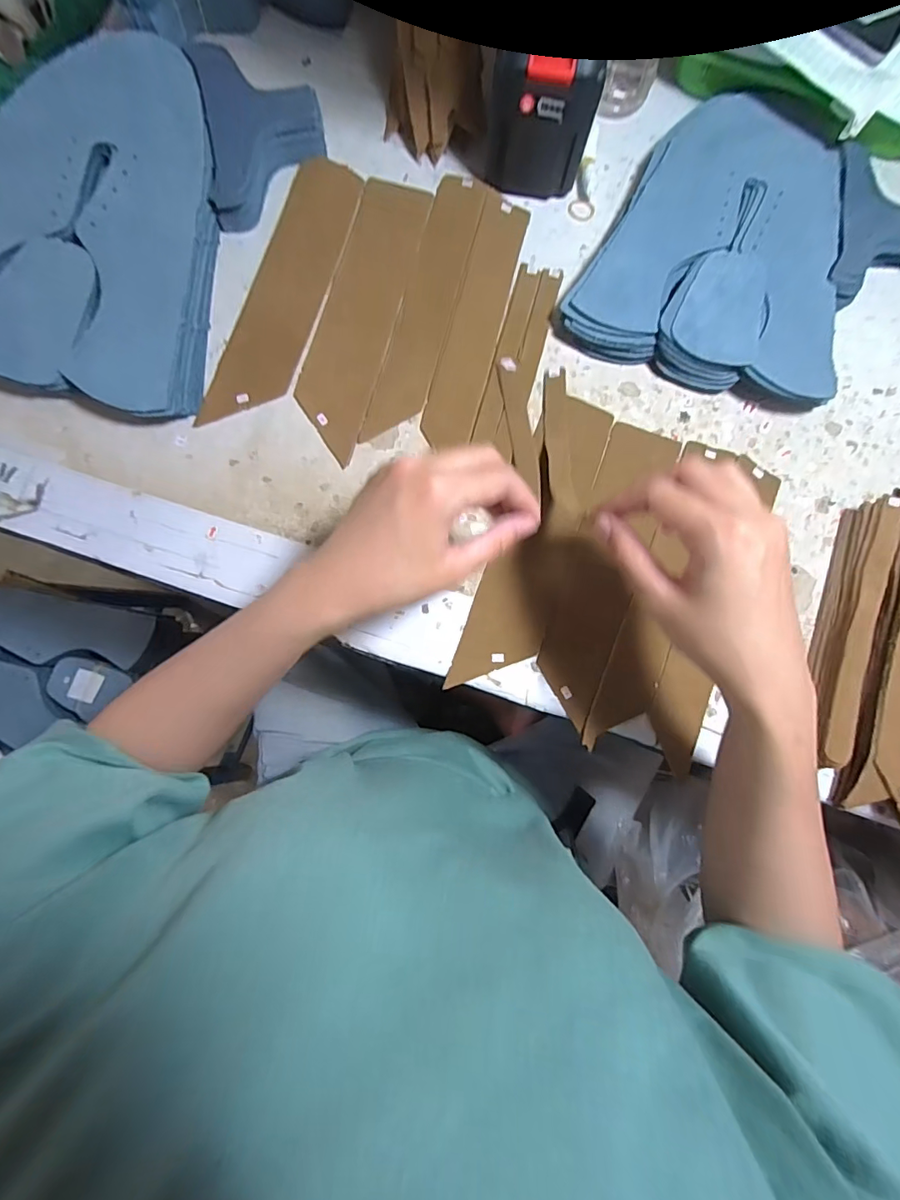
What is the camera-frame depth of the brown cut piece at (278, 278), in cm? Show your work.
Opposite edges: (330, 160), (224, 418)
Physical size across the line of sight ≈ 21.8 cm
Size in pixels = sqrt((330 - 224)^2 + (418 - 160)^2) = 279 px
Focal length ≈ 490 px
Depth = focal length * physical size / size in pixels = 490 * 21.8 / 279 = 38.3 cm
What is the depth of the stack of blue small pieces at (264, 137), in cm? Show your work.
Opposite edges: (210, 43), (244, 233)
Physical size across the line of sight ≈ 15.3 cm
Size in pixels = sqrt((244 - 210)^2 + (233 - 43)^2) = 193 px
Depth = focal length * physical size / size in pixels = 490 * 15.3 / 193 = 38.8 cm
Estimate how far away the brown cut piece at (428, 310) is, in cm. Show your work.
Opposite edges: (464, 182), (385, 432)
Physical size across the line of sight ≈ 20.7 cm
Size in pixels = sqrt((464 - 385)^2 + (432 - 182)^2) = 262 px
Depth = focal length * physical size / size in pixels = 490 * 20.7 / 262 = 38.7 cm
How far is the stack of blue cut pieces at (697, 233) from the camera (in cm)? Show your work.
Opposite edges: (719, 95), (717, 392)
Physical size across the line of sight ≈ 23.6 cm
Size in pixels = sqrt((719 - 717)^2 + (392 - 95)^2) = 297 px
Depth = focal length * physical size / size in pixels = 490 * 23.6 / 297 = 38.9 cm
